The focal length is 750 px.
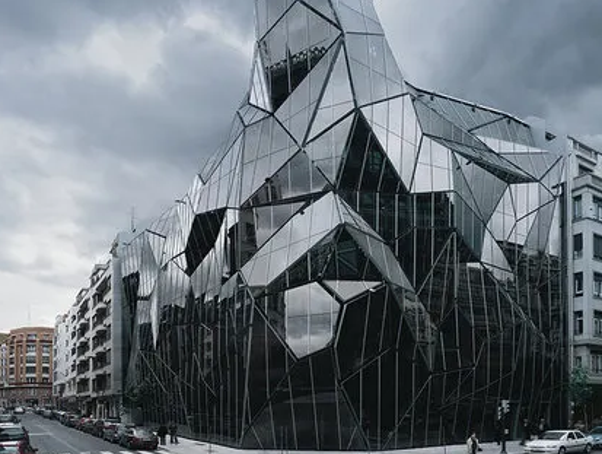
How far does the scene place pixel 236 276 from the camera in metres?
44.6

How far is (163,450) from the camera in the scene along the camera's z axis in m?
42.0

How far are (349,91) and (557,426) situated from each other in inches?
1123

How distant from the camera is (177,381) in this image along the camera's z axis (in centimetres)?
5525

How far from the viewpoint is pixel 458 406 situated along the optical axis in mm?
42825

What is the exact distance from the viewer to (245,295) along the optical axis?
43.4 m

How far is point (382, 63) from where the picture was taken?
45.0 meters

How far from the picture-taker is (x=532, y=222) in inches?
2000

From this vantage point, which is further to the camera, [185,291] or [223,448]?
[185,291]

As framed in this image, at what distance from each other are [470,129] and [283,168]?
19.5 meters

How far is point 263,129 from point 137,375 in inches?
1424

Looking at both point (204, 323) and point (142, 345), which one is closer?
point (204, 323)

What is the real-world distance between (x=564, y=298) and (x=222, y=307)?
1031 inches

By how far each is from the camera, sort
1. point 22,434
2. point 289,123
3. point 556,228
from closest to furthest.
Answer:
point 22,434 < point 289,123 < point 556,228

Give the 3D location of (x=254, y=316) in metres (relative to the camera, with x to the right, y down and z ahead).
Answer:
(-2.57, 4.93, 42.30)

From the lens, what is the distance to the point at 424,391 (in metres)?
41.3

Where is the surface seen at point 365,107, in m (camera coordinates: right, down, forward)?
(3.70, -6.90, 42.67)

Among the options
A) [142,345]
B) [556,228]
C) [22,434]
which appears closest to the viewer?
[22,434]

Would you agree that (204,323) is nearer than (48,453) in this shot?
No

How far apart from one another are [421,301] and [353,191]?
286 inches

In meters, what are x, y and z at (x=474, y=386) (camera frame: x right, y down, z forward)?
(10.12, 9.25, 43.70)

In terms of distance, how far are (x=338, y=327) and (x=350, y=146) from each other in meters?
10.2

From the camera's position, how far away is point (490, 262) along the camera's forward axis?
46.4 meters
